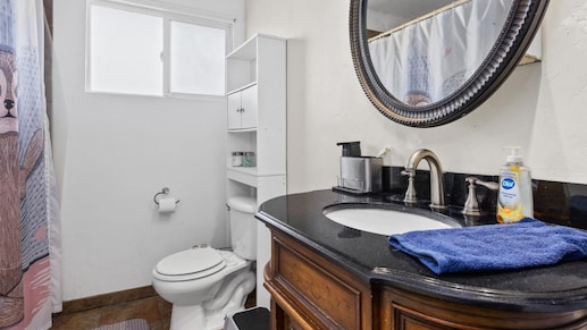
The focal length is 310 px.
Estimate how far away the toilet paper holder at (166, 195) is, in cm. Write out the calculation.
Edges: (153, 199), (179, 199)
Physical size ~ 19.2 cm
Size in pixels = 179 - 153 = 26 px
Depth = focal length * physical size / size in pixels = 310 * 19.2 / 26 = 228.9 cm
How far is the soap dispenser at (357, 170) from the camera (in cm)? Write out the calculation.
Edges: (357, 141), (357, 193)
Physical size ~ 20.0 cm
Size in pixels = 193 - 141 = 52 px
Depth = focal length * physical size / size in pixels = 310 * 20.0 / 52 = 119.2 cm
